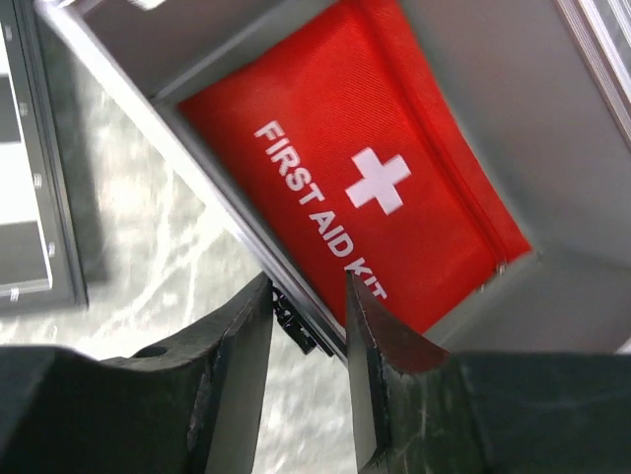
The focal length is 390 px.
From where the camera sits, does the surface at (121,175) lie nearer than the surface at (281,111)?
No
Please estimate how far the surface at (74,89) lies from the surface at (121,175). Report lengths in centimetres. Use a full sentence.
The segment joining the surface at (74,89) and the surface at (121,175) has a length of 5.2 centimeters.
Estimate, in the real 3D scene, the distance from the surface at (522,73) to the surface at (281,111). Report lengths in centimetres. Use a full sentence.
Between the surface at (522,73) and the surface at (281,111), the distance is 11.4 centimeters.
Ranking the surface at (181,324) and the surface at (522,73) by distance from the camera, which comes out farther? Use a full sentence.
Between the surface at (522,73) and the surface at (181,324), the one that lies farther from the camera is the surface at (181,324).
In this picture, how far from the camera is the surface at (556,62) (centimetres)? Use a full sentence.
The range from the camera to the surface at (556,62) is 16.3 centimeters.
